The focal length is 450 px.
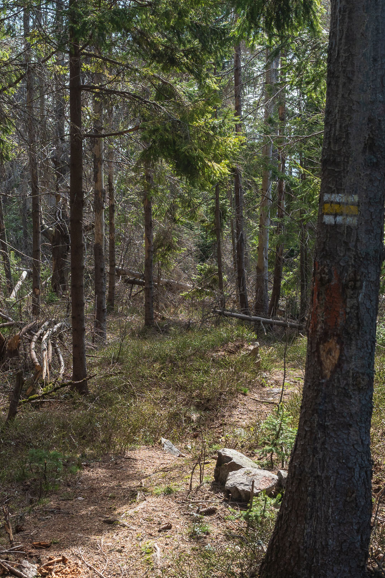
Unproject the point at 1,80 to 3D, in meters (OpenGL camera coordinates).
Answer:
(-2.27, 2.49, -5.25)

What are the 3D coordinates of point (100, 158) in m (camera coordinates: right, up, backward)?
(-2.46, 3.50, -11.89)

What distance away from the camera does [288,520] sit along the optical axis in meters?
2.89

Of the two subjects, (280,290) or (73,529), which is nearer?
(73,529)

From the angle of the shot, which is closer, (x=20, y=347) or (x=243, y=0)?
(x=243, y=0)

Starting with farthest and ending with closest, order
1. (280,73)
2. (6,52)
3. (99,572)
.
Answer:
(280,73)
(6,52)
(99,572)

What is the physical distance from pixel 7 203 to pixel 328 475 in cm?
2258

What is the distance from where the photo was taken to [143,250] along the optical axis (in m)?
19.6

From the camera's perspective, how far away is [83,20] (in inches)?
243

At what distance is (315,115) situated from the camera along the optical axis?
36.5ft

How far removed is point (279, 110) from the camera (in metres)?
14.7

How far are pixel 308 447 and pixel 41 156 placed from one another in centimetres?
1005

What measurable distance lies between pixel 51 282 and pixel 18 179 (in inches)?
174

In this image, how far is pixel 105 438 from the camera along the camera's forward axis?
20.8ft

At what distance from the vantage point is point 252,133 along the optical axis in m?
15.2

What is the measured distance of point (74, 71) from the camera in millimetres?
7540

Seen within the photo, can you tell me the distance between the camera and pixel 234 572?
3.15 meters

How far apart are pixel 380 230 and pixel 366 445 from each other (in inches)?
52.5

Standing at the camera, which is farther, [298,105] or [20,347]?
[298,105]

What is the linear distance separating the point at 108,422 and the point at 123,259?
1227 centimetres

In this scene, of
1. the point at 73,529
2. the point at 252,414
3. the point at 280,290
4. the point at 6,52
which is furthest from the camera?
the point at 280,290

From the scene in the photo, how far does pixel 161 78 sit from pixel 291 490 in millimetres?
7062

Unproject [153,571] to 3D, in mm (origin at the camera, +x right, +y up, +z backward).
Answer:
(-304, -2191, -3514)
